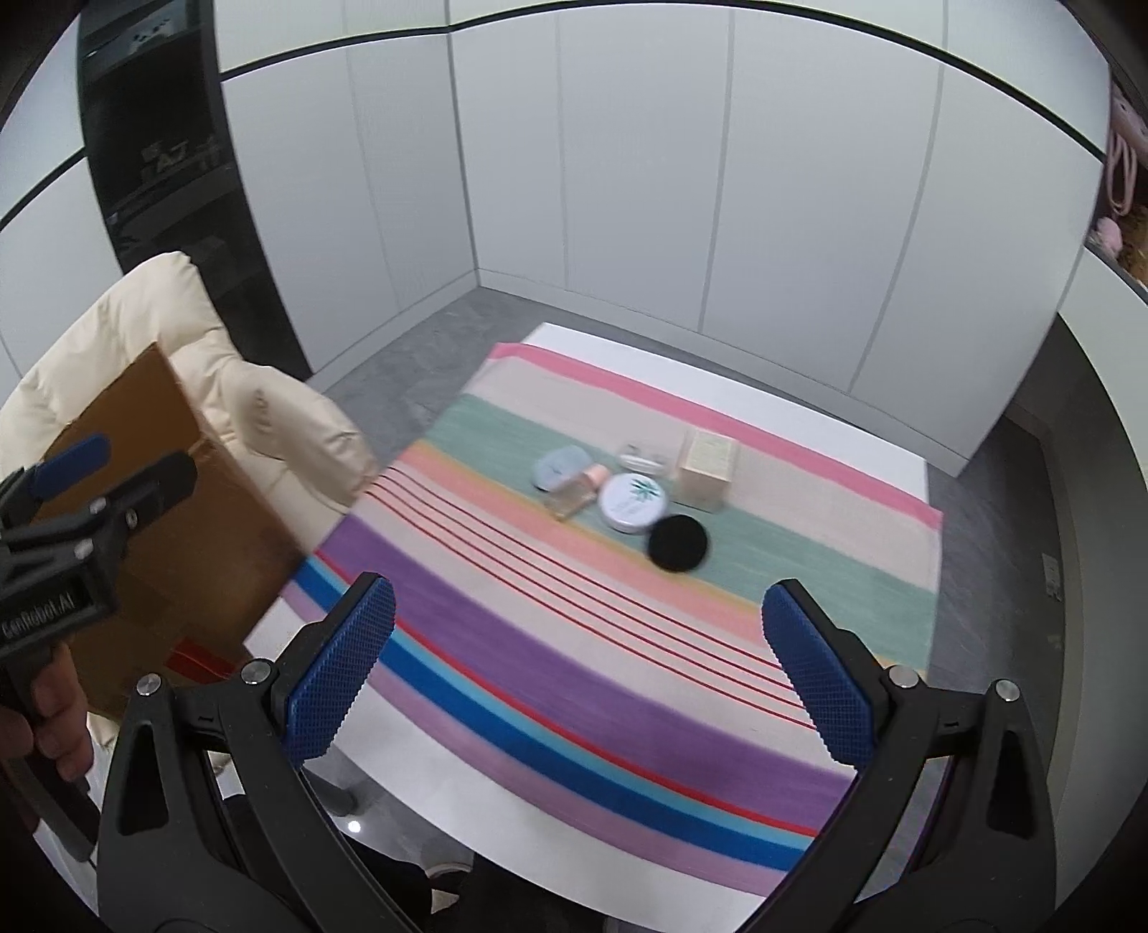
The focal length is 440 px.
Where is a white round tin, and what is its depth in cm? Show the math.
Pixel: (635, 502)
Edge pixels: (608, 479), (653, 524)
Apparent size = √((653 − 608)² + (524 − 479)²) = 64 px
Real size ≈ 5.7 cm
Depth = focal length × real size ÷ apparent size = 440 × 5.7 ÷ 64 = 39.2 cm
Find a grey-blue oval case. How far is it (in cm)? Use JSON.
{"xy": [558, 466], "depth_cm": 41.1}
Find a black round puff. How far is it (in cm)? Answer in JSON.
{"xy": [676, 543], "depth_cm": 35.8}
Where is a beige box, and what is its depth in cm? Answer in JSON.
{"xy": [707, 458], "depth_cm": 36.2}
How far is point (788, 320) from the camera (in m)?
1.020
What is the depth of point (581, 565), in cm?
35.6
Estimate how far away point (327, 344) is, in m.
1.171
